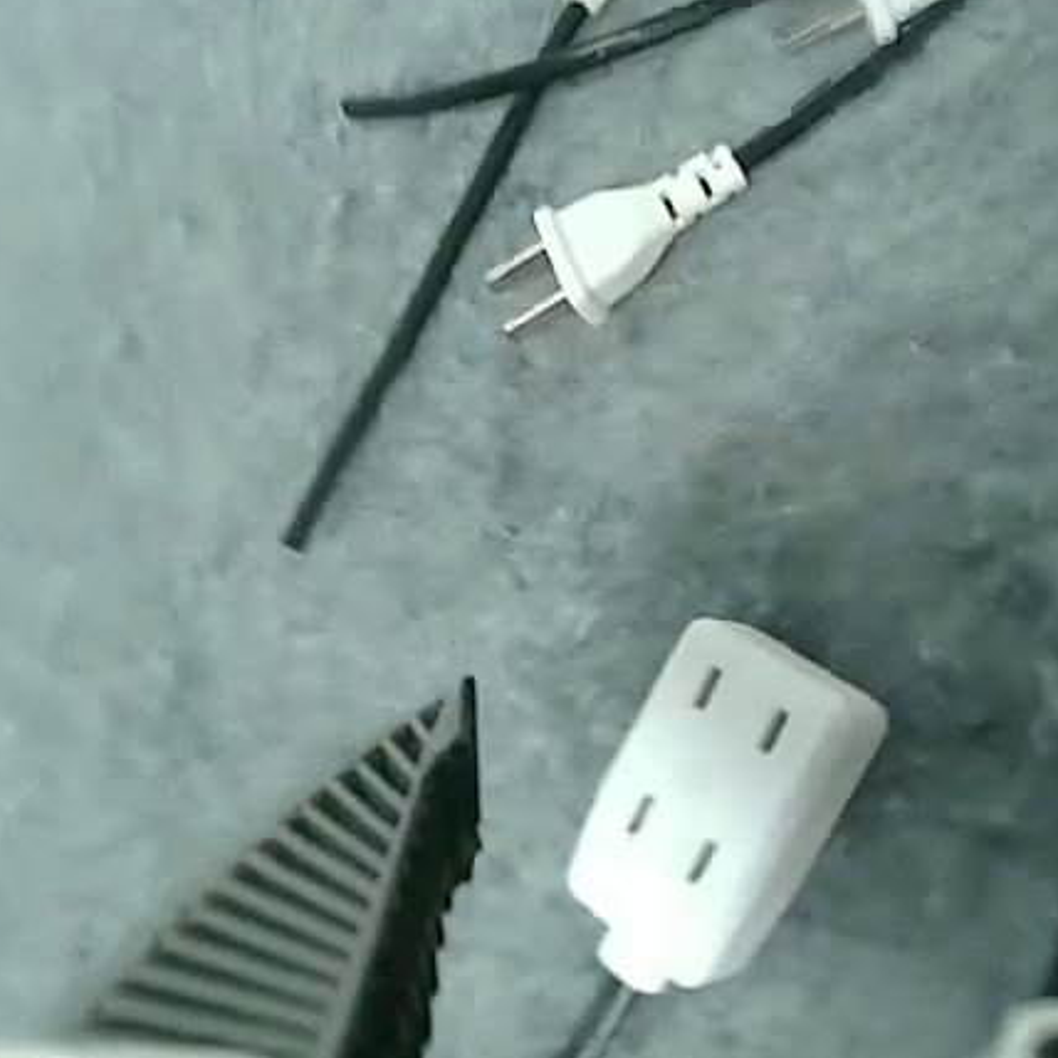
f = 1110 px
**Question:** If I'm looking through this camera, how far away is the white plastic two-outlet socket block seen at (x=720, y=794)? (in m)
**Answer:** 0.164m.

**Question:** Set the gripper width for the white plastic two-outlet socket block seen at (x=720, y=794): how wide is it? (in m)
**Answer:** 0.034m.

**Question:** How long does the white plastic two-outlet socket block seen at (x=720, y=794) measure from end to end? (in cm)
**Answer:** 5.6cm.

